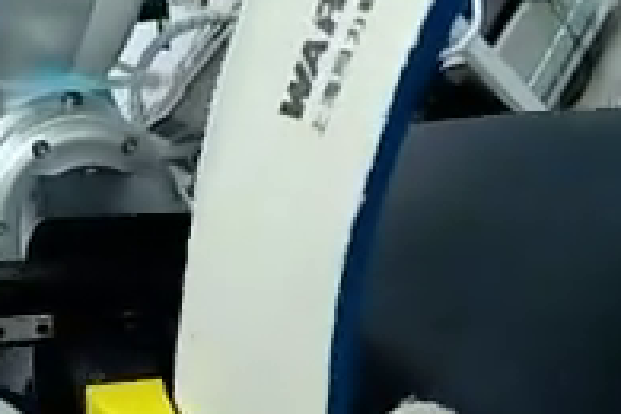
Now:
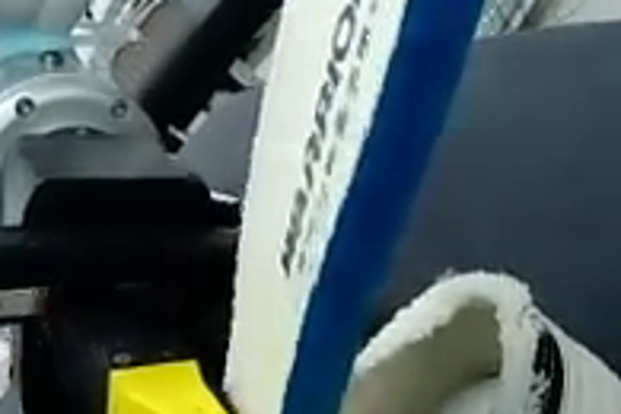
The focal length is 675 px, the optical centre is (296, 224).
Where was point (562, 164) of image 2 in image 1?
[550, 271]
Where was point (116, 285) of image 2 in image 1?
moved
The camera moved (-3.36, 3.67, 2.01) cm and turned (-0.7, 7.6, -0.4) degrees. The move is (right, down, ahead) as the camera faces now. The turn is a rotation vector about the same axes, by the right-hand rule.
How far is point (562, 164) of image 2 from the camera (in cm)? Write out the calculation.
In image 1: (550, 271)
Lens distortion: too large to triangulate
Estimated depth ≈ 23.0 cm
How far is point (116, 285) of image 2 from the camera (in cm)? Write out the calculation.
In image 1: it moved, so can't triangulate
Estimated depth ≈ 19.5 cm
